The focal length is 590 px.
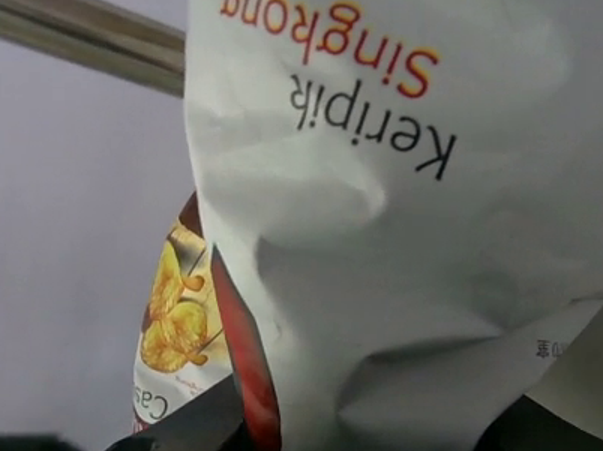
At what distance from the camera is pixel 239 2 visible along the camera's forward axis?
71 mm

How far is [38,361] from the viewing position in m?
0.732

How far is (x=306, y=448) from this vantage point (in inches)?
3.15

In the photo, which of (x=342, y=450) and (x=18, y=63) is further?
(x=18, y=63)

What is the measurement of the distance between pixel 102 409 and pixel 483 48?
828mm

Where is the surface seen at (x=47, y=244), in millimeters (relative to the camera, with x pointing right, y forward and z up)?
(-269, 659, -22)

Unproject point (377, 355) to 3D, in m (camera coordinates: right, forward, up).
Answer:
(0.009, 0.072, -0.016)

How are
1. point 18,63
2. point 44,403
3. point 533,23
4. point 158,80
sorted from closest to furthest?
point 533,23
point 158,80
point 18,63
point 44,403

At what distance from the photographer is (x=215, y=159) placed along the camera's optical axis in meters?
0.078

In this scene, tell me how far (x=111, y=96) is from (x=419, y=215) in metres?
0.578

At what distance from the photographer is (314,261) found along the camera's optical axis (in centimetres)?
7.2

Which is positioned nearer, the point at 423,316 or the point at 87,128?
the point at 423,316

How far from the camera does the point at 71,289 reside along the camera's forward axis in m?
0.694

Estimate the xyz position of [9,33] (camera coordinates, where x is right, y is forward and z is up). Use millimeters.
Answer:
(-96, 209, 63)

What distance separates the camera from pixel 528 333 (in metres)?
0.074

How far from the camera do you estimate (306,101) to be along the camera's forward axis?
0.069 meters

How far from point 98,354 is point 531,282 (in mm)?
748

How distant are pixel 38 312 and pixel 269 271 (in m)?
0.695

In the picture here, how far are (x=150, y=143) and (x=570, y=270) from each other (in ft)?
1.956

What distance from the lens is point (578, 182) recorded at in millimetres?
64

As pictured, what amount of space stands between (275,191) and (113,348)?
28.78 inches

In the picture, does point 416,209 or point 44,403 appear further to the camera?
point 44,403

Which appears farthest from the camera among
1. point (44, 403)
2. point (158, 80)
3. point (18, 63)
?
point (44, 403)
